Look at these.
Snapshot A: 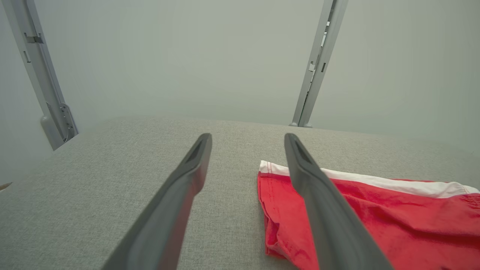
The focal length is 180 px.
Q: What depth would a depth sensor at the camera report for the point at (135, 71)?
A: Approx. 68.4 cm.
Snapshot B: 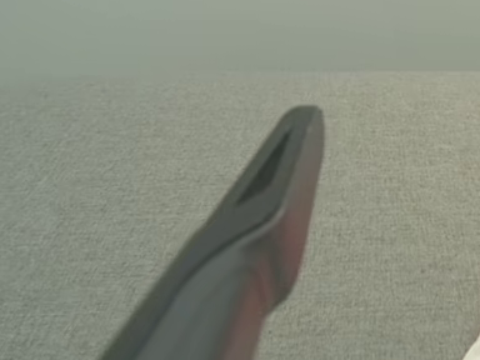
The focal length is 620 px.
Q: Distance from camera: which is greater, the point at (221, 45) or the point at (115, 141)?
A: The point at (221, 45).
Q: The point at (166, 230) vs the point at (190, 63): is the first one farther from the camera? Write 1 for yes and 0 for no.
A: 0
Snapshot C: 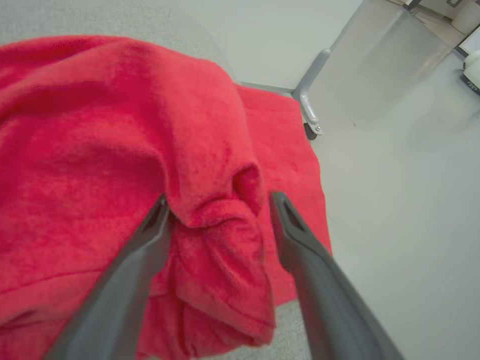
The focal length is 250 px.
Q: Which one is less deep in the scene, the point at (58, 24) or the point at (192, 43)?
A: The point at (58, 24).
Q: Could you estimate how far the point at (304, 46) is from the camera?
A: Approx. 76.9 cm.
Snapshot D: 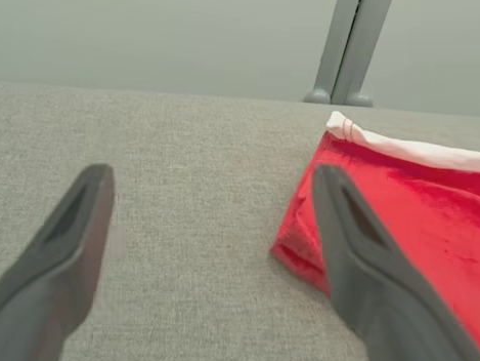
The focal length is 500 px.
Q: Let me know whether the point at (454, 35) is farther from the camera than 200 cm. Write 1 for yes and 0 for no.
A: 0
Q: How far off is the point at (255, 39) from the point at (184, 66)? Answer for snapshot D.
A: Approx. 10.3 cm.
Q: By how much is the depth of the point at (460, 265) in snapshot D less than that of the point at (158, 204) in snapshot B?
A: 7.9 cm.
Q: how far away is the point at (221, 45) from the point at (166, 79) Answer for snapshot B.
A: Approx. 31.4 cm.
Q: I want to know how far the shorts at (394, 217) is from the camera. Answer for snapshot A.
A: Approx. 21.7 cm.
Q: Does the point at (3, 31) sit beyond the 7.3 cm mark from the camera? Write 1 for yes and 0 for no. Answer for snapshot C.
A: 1
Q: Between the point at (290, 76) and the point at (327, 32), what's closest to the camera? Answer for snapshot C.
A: The point at (327, 32).
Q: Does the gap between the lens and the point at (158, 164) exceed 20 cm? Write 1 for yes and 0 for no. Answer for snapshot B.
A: 1
